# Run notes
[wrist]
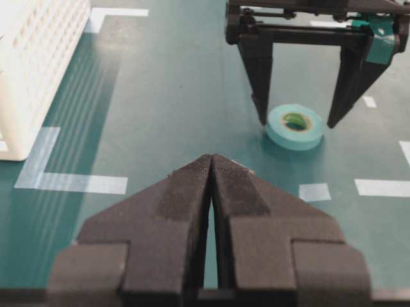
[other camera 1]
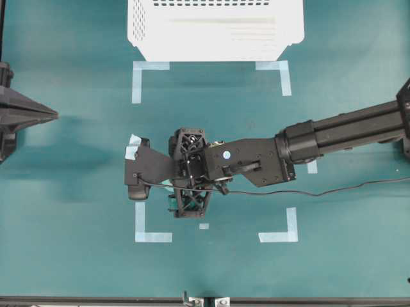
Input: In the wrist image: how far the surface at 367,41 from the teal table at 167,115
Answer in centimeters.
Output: About 18.6 cm
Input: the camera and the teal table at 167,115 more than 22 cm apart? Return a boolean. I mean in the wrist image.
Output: True
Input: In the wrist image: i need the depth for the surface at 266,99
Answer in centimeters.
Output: About 33.7 cm
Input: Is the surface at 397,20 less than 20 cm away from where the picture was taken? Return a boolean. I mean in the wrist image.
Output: False
